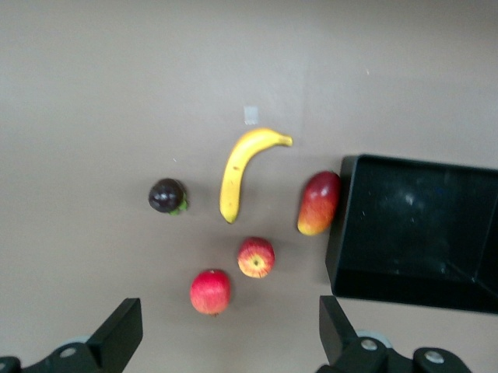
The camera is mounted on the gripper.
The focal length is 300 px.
Does the width of the red-yellow apple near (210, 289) exceed 33 mm?
[1] No
[2] Yes
-> 2
I need the image direction: is the red-yellow apple up or down from the banana in this shot?
[1] up
[2] down
-> 2
